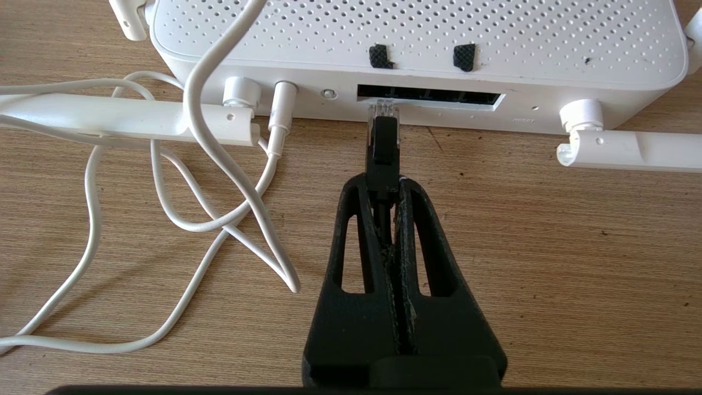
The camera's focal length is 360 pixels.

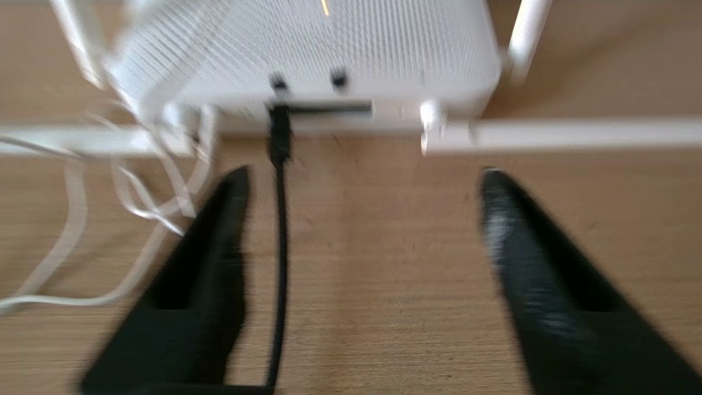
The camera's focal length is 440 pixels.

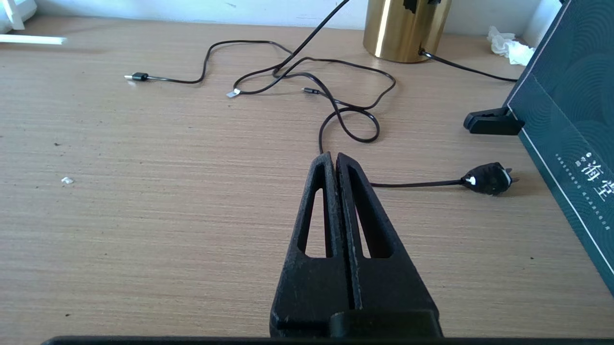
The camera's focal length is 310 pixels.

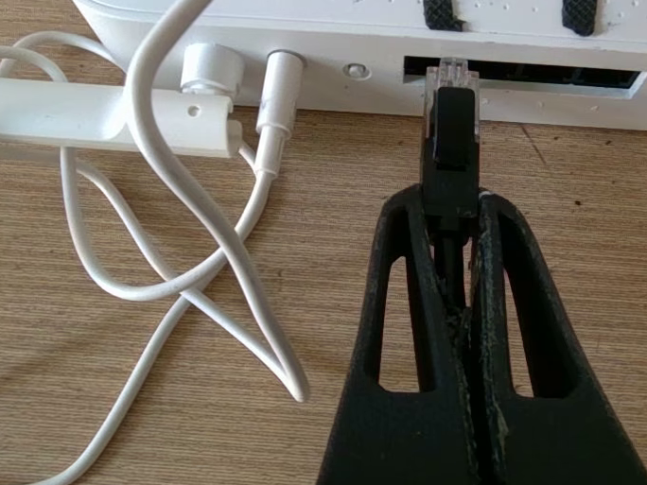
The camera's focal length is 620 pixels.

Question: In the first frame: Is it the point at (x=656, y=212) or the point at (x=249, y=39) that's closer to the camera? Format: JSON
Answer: {"estimate": "point at (x=249, y=39)"}

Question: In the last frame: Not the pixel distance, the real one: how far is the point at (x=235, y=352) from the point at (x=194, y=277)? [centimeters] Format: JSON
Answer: {"estimate_cm": 2.1}

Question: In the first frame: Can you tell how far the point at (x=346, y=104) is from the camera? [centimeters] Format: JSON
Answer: {"estimate_cm": 13.7}

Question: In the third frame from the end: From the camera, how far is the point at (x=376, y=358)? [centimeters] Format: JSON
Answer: {"estimate_cm": 19.6}

